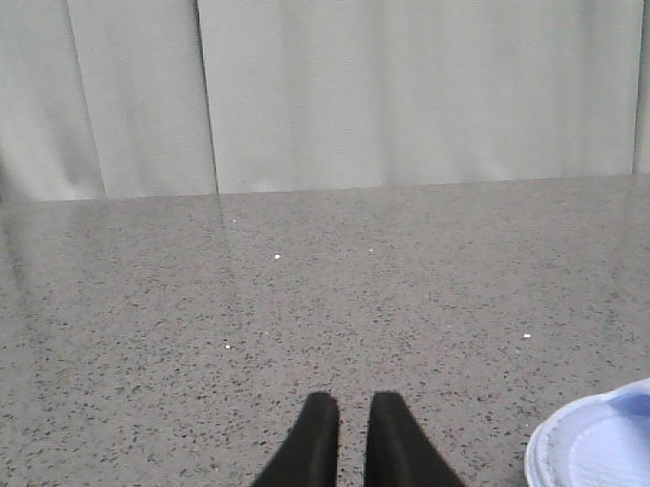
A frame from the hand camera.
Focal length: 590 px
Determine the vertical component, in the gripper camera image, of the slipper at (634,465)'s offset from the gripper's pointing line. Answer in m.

A correction of 0.063m down.

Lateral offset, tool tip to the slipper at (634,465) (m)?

Something like 0.096m right.

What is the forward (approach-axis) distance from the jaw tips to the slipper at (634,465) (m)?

Estimated 0.069m.

